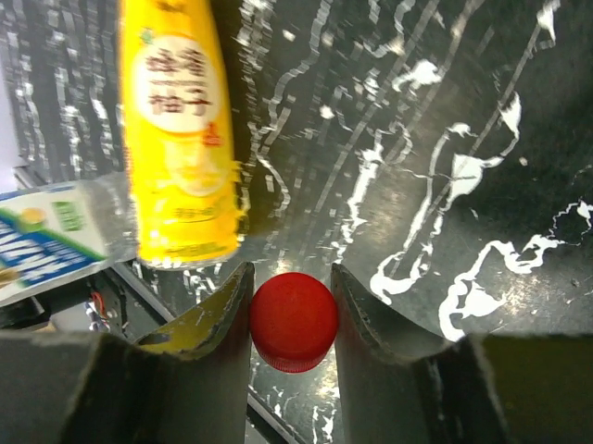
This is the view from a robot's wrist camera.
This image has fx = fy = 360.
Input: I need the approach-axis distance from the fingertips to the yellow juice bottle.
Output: Around 9.5 cm
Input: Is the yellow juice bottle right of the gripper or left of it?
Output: Left
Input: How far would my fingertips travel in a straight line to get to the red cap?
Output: Around 3.1 cm
